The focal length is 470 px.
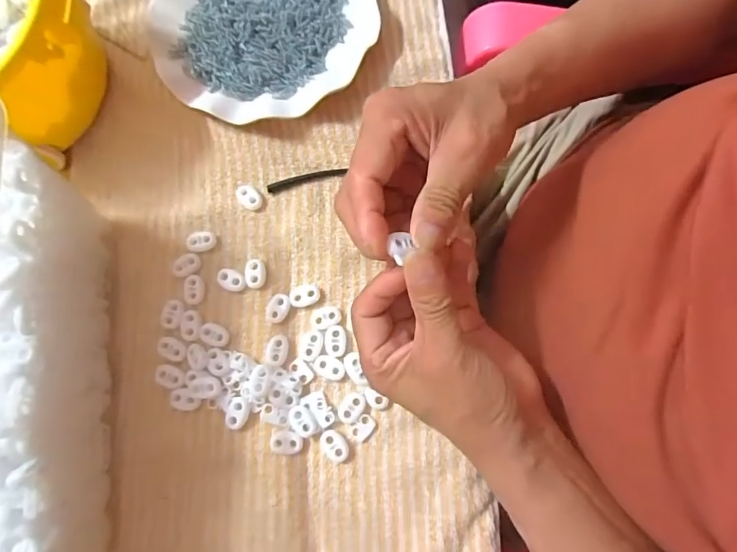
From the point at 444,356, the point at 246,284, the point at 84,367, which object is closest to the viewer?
the point at 444,356

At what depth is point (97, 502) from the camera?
0.31m

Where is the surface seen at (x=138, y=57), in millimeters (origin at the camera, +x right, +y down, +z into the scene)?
(-200, -191, 412)

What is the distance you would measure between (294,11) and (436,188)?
0.822ft

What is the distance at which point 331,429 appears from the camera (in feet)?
1.08

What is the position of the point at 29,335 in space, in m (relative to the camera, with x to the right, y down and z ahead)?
(-0.186, 0.033, 0.259)

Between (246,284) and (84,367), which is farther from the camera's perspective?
(246,284)

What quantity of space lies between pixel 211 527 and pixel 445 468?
166mm

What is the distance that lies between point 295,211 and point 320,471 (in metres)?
0.19

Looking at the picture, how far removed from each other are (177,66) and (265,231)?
0.518ft

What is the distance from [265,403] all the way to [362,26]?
12.19 inches

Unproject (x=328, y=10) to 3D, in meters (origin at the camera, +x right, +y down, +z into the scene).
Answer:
(-0.033, -0.222, 0.396)

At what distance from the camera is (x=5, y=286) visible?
25.1 centimetres

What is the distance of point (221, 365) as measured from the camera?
34.1 centimetres

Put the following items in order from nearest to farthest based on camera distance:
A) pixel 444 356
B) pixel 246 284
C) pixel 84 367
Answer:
pixel 444 356 < pixel 84 367 < pixel 246 284

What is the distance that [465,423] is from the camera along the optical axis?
24.6 cm

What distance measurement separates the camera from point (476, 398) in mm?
239

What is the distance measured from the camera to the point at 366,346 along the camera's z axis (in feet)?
0.88

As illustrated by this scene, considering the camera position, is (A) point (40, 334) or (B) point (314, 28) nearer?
(A) point (40, 334)

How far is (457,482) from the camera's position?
0.32m

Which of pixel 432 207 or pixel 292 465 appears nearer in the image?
pixel 432 207

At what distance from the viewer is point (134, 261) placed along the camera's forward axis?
363mm

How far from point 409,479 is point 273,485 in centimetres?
9.5
